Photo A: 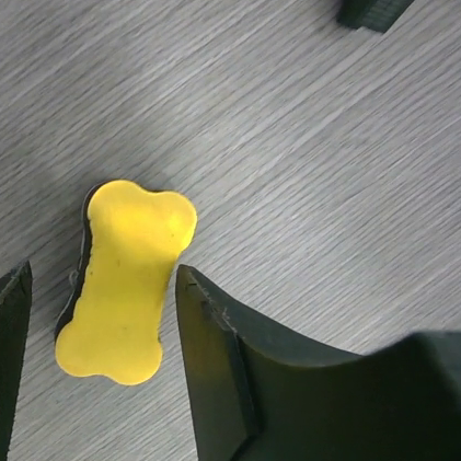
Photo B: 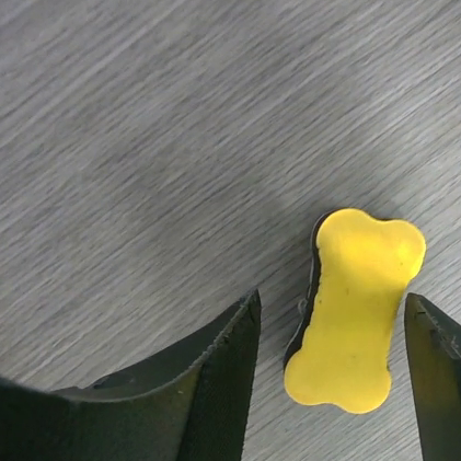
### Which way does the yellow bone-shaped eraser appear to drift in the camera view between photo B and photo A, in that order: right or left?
left

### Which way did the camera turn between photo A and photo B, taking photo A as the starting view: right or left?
left

